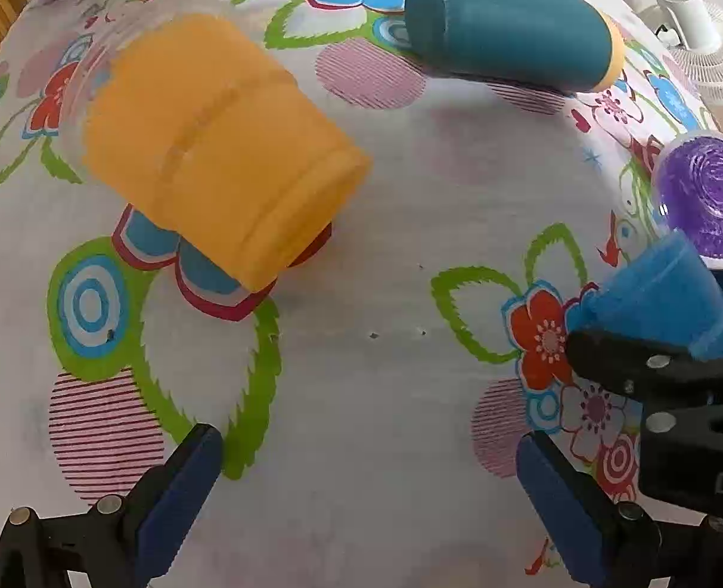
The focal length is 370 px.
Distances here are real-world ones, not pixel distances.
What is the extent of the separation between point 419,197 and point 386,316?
0.051 m

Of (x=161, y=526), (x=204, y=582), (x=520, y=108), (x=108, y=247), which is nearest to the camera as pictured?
(x=161, y=526)

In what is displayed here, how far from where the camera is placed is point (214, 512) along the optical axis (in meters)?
0.104

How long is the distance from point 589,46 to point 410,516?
8.95 inches

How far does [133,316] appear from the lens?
0.118 m

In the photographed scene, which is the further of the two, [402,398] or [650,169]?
[650,169]

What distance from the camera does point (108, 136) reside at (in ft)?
0.246

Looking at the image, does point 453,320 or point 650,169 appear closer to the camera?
point 453,320

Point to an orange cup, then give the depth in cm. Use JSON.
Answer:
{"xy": [221, 147], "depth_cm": 7.9}

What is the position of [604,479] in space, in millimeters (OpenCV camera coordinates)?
(109, 80, 121)

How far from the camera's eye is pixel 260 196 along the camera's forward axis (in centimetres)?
8.2

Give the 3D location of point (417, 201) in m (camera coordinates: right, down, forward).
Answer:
(0.022, -0.037, 0.141)

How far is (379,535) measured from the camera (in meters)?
0.109

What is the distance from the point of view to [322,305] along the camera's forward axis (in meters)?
0.127

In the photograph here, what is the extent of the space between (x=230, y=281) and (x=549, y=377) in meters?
0.127

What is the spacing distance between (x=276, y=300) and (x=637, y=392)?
12.1 cm

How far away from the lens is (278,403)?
0.117 meters

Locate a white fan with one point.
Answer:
[710, 58]

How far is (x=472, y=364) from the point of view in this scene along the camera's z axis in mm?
127
